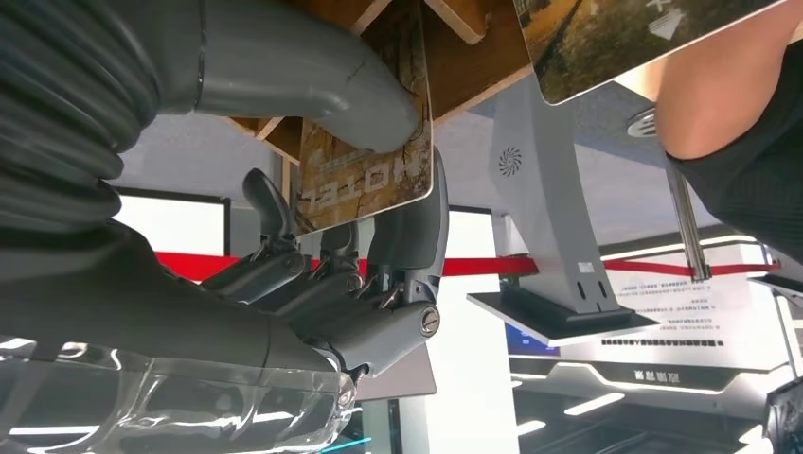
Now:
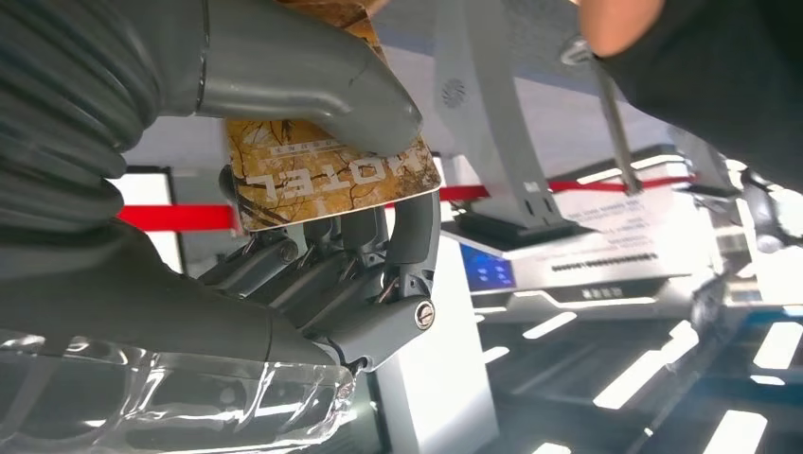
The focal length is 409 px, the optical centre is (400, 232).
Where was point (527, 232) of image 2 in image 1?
[577, 317]
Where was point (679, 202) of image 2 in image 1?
[752, 288]
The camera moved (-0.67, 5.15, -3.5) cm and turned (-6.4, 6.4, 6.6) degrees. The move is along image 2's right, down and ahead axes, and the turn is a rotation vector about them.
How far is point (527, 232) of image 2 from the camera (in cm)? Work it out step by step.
In image 1: (577, 317)
Lens distortion: small
With the camera's turn undone = (577, 317) rotated by (6.4, -6.4, -6.6) degrees = (529, 251)
Shift in y = 251 - 232 = 19 px
Pixels from centre = 251 - 232 = 19 px
Depth = (focal length × move down - pixels from centre × move ahead) / shift = (409 × 5.15 - 19 × (-3.5)) / 19 = (2106.35 - (-66.5)) / 19 = 2172.85 / 19 = 114.4 cm
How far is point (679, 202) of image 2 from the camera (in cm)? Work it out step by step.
In image 1: (752, 288)
Lens distortion: small
With the camera's turn undone = (752, 288) rotated by (6.4, -6.4, -6.6) degrees = (679, 205)
Shift in y = 205 - 202 = 3 px, too small to triangulate
Depth by eye ≈ 760.1 cm
